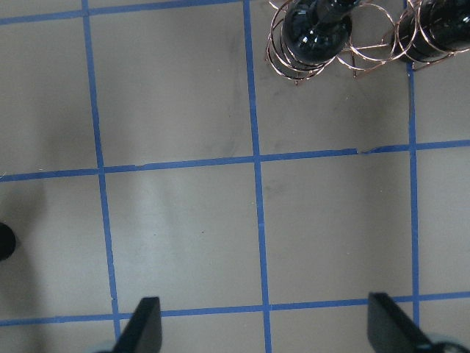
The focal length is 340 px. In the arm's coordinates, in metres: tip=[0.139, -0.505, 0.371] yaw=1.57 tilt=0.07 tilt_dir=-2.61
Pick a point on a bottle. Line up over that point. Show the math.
Bottle: at (317, 26)
Spot straight below the gripper: (253, 205)
Gap right in the image ≈ 0.063 m
Gap up in the image ≈ 0.196 m
Image right, in the arm's axes = (cos(yaw), sin(yaw)) = (cos(1.57), sin(1.57)) = (0.001, 1.000)
Image up, in the arm's axes = (-sin(yaw), cos(yaw)) = (-1.000, 0.001)
Move = gap right × image right + gap up × image up = 0.063 × (0.001, 1.000) + 0.196 × (-1.000, 0.001) = (-0.196, 0.063) m
New position = tip + move = (0.139, -0.505) + (-0.196, 0.063) = (-0.057, -0.442) m
Length of the move = √((-0.196)² + 0.063²) = 0.206 m
Lined up to begin with (within 0.02 m)? 0.206 ≥ 0.02, so no
